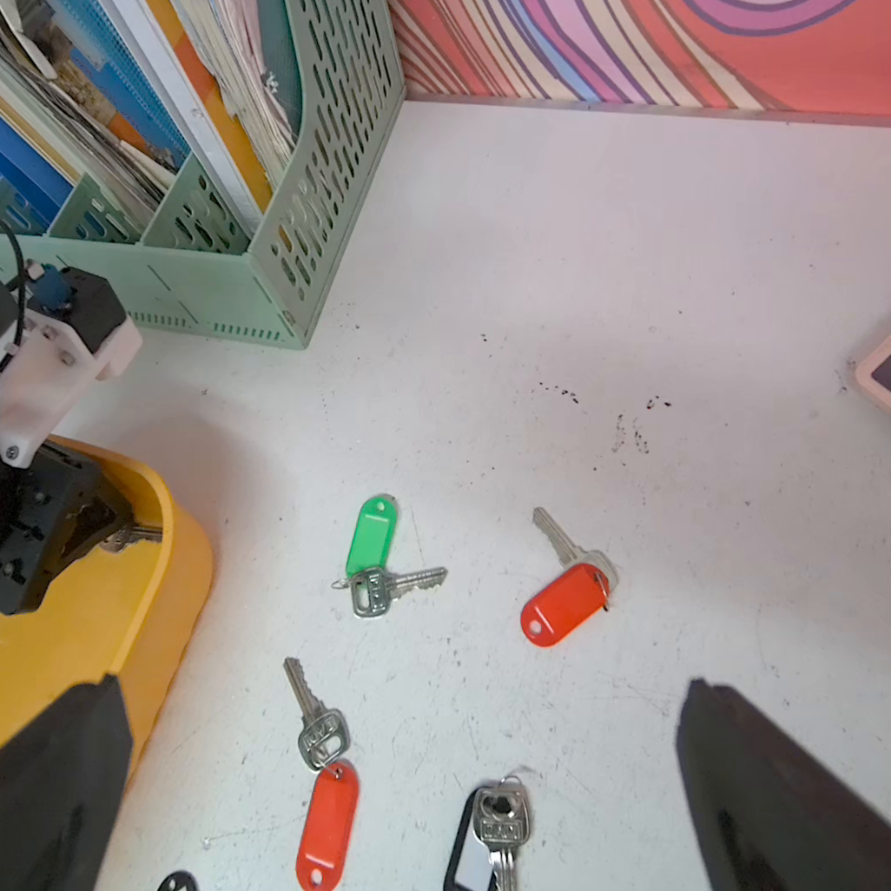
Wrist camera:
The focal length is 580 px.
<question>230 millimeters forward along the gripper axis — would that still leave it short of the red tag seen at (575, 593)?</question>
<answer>No.</answer>
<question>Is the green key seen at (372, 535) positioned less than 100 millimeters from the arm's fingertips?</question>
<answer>No.</answer>
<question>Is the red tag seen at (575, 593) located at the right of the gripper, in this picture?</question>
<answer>Yes.</answer>
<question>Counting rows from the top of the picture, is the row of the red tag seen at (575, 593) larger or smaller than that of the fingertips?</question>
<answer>Smaller.</answer>
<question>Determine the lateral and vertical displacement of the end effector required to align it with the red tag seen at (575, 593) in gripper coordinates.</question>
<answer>Right by 81 millimeters, down by 130 millimeters.</answer>
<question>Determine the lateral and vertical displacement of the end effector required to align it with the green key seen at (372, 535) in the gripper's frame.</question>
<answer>Left by 24 millimeters, down by 132 millimeters.</answer>
